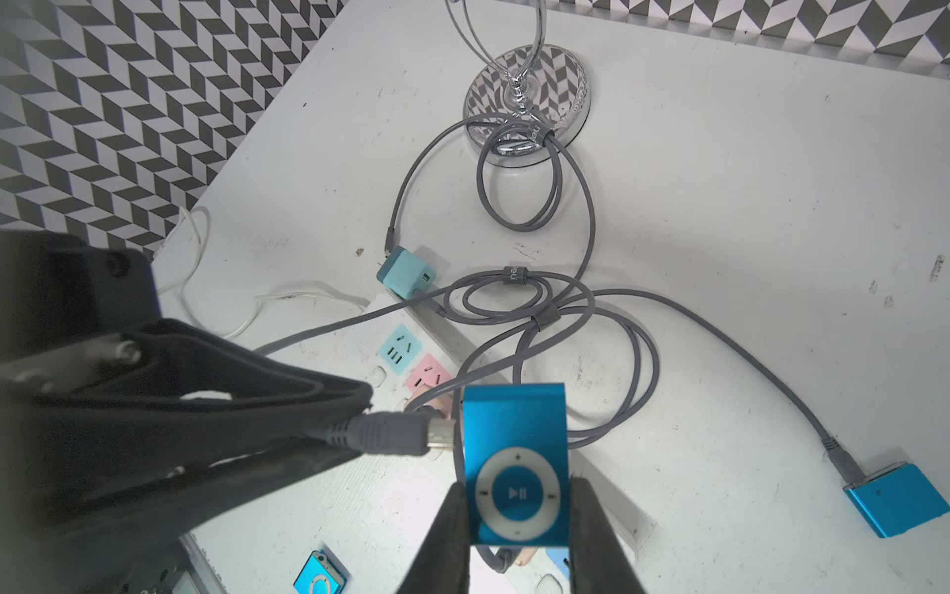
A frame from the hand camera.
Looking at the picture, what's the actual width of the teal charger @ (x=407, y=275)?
Approx. 5.1 centimeters
